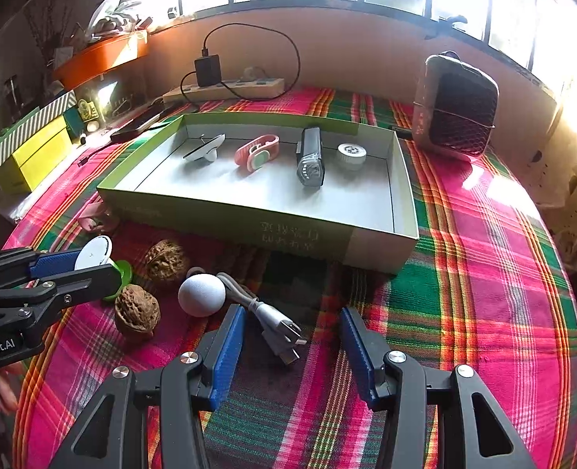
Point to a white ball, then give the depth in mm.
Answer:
(202,295), 111 mm

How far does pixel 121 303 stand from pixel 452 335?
0.619ft

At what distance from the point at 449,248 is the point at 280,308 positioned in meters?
0.134

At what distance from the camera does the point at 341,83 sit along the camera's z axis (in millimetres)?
435

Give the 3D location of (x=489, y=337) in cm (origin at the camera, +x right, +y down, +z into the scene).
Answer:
(13.2, 6.4, 10.5)

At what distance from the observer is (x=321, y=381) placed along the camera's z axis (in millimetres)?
101

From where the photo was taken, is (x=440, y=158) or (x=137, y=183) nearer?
(x=137, y=183)

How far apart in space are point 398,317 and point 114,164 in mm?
359

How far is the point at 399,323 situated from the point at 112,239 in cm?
22.1

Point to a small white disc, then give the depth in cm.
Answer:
(351, 154), 20.0 cm

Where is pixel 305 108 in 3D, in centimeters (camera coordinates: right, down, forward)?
(2.7, -19.9, 34.5)

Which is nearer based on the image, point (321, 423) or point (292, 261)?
point (321, 423)

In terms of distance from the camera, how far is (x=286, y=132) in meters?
0.240

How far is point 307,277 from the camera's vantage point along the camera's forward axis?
141mm

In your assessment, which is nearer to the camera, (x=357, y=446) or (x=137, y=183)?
(x=357, y=446)

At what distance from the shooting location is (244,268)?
0.477 ft

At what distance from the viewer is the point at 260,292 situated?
0.135 meters

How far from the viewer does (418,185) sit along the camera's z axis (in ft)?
0.684

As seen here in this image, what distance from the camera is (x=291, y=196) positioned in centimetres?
19.0
